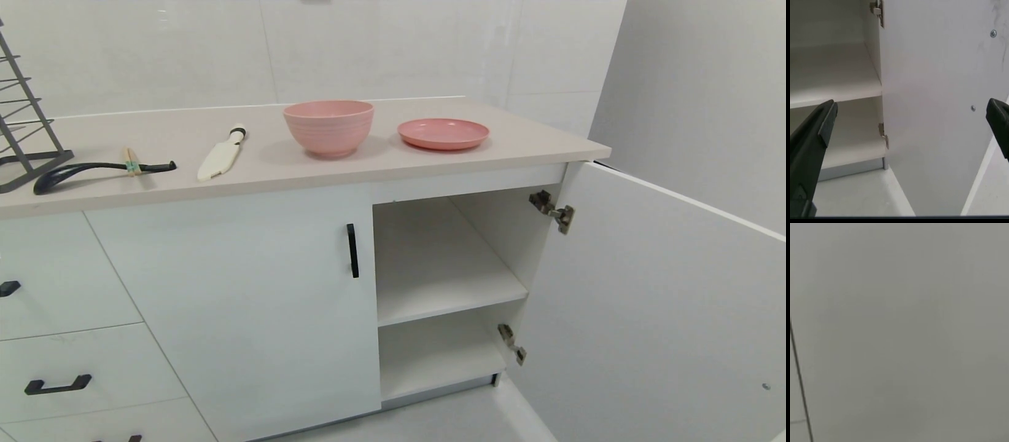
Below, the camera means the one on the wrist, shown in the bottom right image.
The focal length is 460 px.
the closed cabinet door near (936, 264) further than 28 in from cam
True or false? false
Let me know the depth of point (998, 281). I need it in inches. around 18.4 in
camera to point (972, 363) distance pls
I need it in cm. around 52.8 cm
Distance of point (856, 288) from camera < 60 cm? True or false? true
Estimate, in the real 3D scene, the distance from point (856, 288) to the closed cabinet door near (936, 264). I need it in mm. around 77 mm
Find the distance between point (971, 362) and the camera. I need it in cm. around 52.7 cm
